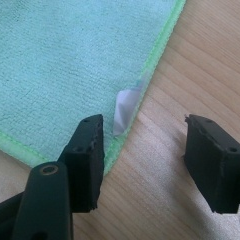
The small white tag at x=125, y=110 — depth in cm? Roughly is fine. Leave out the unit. 11
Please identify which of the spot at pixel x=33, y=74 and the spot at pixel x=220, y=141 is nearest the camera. spot at pixel x=220, y=141
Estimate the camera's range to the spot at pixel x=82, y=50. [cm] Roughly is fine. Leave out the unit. 12
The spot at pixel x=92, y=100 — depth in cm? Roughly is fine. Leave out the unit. 11
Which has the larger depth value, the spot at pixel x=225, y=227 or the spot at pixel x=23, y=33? spot at pixel x=23, y=33
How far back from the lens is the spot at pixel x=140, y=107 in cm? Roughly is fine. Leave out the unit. 12
